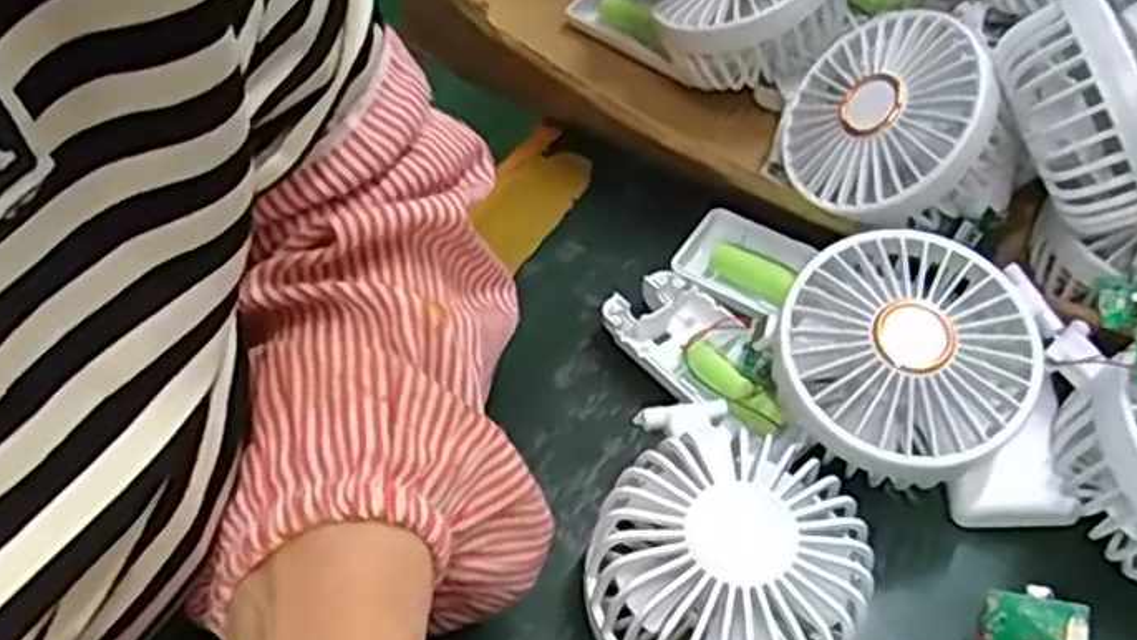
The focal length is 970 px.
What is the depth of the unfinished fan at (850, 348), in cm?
35.8
